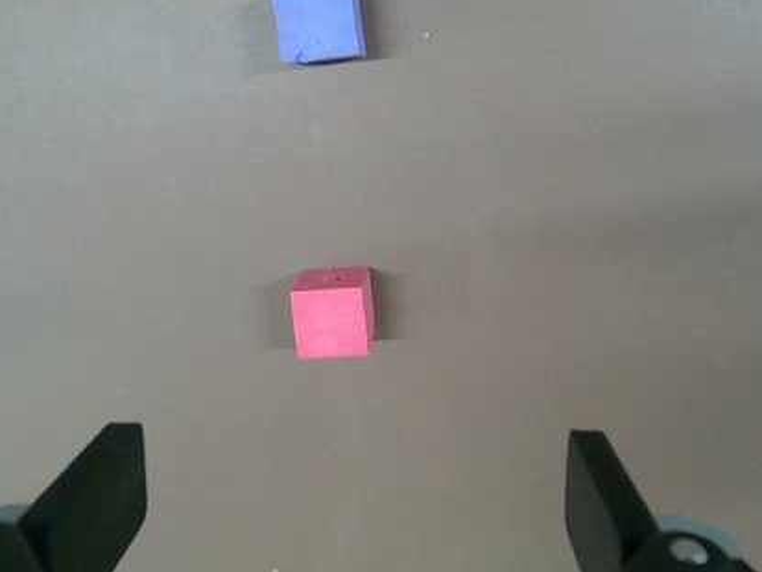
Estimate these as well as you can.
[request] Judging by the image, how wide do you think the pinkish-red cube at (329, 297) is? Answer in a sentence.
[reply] The true width of the pinkish-red cube at (329, 297) is 0.064 m.
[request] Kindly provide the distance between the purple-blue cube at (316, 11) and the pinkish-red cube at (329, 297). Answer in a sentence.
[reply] The 3D distance between the purple-blue cube at (316, 11) and the pinkish-red cube at (329, 297) comes to 0.226 m.
